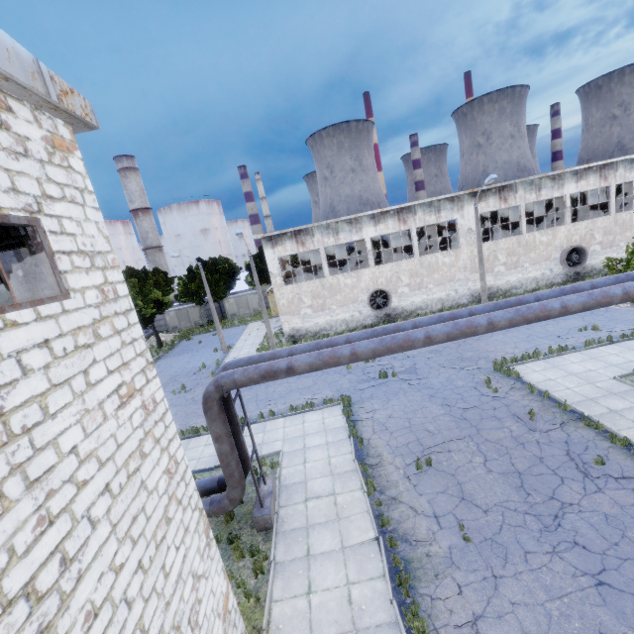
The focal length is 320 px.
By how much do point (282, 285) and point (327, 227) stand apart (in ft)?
20.8

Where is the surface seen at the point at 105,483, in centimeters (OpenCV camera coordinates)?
(-274, 216, 411)

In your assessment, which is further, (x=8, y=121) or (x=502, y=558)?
(x=502, y=558)

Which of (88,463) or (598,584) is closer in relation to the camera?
(88,463)

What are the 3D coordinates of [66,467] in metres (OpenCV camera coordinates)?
(-2.83, 1.70, 3.59)

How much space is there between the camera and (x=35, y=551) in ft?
9.98

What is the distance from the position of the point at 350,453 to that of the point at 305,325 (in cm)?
1681

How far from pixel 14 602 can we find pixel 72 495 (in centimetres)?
95

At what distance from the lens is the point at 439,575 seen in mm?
7836

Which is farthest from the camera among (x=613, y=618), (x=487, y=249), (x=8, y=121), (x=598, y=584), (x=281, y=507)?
(x=487, y=249)

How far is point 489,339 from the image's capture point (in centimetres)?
2106

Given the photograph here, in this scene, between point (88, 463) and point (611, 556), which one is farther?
point (611, 556)

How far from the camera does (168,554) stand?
16.8 ft

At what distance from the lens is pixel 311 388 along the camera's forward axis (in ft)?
63.8

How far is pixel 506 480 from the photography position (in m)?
10.1

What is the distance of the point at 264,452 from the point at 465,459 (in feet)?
27.1

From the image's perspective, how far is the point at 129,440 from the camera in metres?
4.75

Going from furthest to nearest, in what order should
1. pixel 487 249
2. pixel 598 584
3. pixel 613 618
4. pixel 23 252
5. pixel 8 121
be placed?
1. pixel 23 252
2. pixel 487 249
3. pixel 598 584
4. pixel 613 618
5. pixel 8 121

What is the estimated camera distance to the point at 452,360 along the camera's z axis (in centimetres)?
1911

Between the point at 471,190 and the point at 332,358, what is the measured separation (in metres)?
24.7

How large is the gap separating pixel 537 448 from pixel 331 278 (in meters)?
19.9

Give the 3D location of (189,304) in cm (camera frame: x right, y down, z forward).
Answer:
(-1960, -191, 4881)

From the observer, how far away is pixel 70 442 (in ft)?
12.2
